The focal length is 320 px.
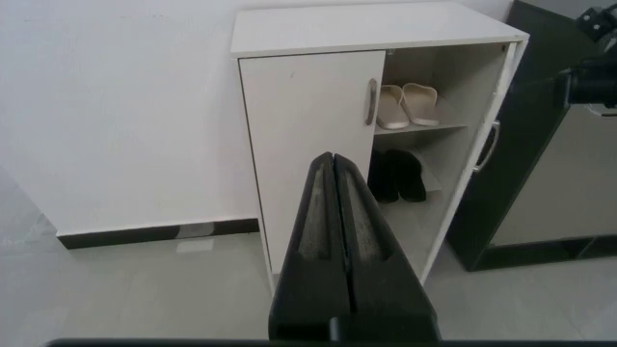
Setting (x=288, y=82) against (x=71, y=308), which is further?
(x=71, y=308)

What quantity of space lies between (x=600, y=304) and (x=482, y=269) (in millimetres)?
335

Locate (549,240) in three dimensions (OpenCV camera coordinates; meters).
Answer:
(0.727, 0.187, 0.935)

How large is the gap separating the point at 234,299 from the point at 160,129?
0.530 metres

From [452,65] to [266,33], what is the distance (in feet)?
1.471

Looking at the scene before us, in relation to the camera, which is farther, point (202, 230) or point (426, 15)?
point (202, 230)

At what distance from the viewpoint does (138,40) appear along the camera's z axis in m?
0.677

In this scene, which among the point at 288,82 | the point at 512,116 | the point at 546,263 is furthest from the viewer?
the point at 546,263

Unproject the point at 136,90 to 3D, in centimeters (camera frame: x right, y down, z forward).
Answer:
(-41.1, -21.1, 74.5)

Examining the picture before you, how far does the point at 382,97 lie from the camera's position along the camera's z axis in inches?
28.30

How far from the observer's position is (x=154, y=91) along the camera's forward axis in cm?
75.3

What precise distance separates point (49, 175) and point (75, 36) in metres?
0.429

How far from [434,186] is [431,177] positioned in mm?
33

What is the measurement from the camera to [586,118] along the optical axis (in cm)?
64.1

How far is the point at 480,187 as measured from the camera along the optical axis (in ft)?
2.972

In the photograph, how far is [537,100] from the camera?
68.8 cm

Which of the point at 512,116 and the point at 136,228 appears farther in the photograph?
the point at 136,228

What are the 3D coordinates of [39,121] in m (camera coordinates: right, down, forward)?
(-0.663, -0.139, 0.763)

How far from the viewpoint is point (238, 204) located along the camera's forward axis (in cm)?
103.8

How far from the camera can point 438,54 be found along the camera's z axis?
0.786 m

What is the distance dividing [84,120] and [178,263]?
50.7cm

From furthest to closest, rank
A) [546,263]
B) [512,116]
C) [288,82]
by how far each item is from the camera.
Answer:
1. [546,263]
2. [512,116]
3. [288,82]

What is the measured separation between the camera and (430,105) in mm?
701
